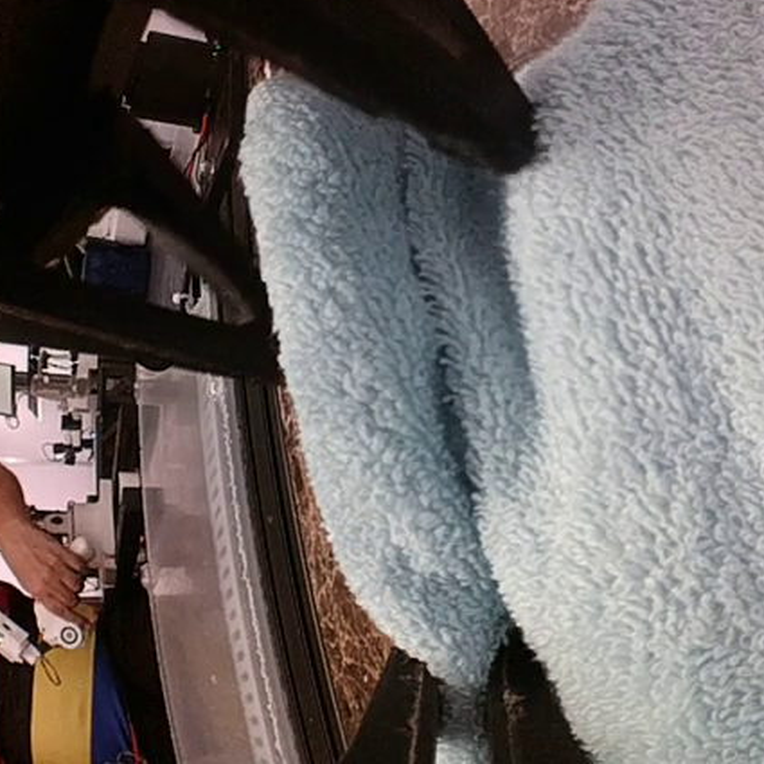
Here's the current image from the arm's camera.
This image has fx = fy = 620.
1. Work out how far left or right the light blue towel near (689, 394) is from the claw. I need it in inches. A rough figure will do. Write numbers in words.
right one inch
2. Looking through the wrist camera, do I go up or down to face the light blue towel near (689, 394) head-on?
up
